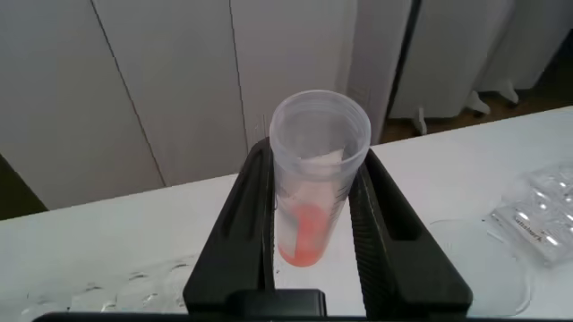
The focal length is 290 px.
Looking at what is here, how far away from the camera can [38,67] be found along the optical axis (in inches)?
32.48

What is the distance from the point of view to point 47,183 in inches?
39.42

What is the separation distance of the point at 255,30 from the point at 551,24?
1.778 metres

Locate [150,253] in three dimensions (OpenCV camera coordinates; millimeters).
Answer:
(-156, 112, 343)

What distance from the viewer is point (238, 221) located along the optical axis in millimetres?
83

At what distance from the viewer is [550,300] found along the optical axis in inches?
11.45

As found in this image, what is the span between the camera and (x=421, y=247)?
0.249 feet

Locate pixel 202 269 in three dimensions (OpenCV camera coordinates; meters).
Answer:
(-0.019, 0.026, 0.070)

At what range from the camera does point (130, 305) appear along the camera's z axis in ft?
0.772

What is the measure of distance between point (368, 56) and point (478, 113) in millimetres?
1168

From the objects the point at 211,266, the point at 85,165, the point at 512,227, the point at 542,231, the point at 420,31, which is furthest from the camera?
the point at 420,31

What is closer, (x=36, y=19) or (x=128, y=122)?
(x=36, y=19)

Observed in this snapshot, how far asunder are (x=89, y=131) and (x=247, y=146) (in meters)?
0.607

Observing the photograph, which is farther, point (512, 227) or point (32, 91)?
point (32, 91)

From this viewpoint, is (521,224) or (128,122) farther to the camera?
(128,122)

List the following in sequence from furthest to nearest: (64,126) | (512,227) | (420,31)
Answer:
1. (420,31)
2. (64,126)
3. (512,227)

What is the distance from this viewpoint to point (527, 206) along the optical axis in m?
0.328

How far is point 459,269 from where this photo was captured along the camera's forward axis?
0.318 meters

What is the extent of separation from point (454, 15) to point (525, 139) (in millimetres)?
1109

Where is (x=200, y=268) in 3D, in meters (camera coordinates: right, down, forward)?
(-0.019, 0.026, 0.070)

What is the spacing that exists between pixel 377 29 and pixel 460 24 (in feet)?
2.116

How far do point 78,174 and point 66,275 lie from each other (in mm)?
885

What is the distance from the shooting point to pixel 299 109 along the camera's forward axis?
110 mm
